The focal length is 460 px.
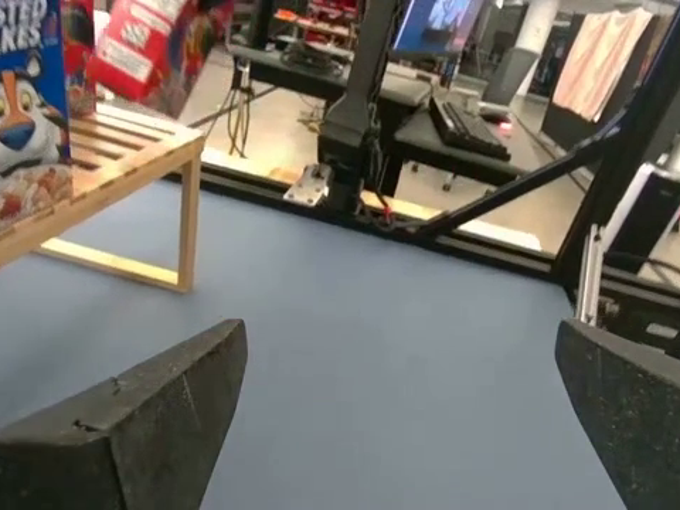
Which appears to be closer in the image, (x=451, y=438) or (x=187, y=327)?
(x=451, y=438)

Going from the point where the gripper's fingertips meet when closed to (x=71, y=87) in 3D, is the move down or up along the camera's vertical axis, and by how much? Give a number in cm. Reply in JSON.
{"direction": "up", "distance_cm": 15.1}

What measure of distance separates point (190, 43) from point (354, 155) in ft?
1.07

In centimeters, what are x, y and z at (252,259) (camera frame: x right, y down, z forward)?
(-10.6, 0.6, 57.3)

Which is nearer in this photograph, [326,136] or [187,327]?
[187,327]

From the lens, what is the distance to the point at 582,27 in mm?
4973

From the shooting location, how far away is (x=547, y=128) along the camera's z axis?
5263 mm

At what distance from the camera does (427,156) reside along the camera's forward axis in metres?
1.07

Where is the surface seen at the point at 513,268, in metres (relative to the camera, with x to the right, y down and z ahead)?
(0.270, 0.021, 0.701)

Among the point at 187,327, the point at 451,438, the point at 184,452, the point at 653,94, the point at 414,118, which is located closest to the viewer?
the point at 184,452

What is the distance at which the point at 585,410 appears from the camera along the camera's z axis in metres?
0.09

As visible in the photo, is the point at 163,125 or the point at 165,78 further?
the point at 163,125

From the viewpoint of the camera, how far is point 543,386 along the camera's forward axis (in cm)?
48.0

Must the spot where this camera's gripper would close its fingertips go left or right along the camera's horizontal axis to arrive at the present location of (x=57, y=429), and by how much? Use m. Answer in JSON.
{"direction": "left", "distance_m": 0.052}

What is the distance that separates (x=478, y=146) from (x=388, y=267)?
1.880 ft

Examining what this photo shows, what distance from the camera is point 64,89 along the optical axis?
0.787ft

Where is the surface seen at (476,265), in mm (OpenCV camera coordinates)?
(210, 16, 694)

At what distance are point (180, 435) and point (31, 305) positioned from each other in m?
0.43

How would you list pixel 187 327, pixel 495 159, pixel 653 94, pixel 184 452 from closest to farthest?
pixel 184 452 → pixel 187 327 → pixel 653 94 → pixel 495 159

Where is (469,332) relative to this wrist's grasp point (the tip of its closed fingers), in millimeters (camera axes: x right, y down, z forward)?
(139, 72, 430)

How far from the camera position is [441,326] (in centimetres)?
53.5

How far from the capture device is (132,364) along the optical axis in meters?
0.39

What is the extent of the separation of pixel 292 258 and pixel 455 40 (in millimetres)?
1020

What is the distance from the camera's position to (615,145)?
59.4cm

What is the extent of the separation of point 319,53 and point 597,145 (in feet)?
2.39

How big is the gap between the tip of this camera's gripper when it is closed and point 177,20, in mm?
303

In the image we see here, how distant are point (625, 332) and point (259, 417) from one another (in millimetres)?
617
